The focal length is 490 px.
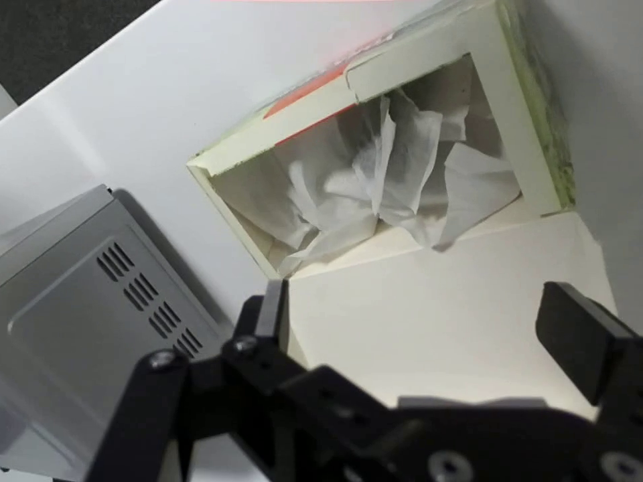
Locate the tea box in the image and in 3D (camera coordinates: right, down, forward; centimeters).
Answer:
(512, 114), at (10.2, -6.8, 26.0)

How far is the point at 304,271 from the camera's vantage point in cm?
41.1

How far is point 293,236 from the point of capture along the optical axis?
40.9cm

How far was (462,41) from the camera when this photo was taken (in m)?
0.25

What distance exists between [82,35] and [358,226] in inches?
67.89

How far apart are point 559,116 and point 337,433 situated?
1.125 ft

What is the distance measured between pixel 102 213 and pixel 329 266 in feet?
0.94

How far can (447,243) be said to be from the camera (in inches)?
13.39

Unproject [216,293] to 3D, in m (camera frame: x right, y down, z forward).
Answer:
(-0.144, 0.072, 0.672)

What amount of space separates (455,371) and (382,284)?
0.328 feet

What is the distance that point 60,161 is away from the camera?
62.8 centimetres

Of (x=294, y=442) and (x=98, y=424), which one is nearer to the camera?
(x=294, y=442)

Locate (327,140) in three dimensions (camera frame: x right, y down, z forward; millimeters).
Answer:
(5, -75, 367)

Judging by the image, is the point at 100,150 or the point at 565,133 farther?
the point at 100,150

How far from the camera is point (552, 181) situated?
0.906ft

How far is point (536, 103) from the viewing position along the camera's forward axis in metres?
0.26

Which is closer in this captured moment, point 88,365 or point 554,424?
point 554,424

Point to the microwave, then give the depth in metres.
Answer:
[74,321], 0.487 metres

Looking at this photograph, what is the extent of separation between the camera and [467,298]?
35.9cm
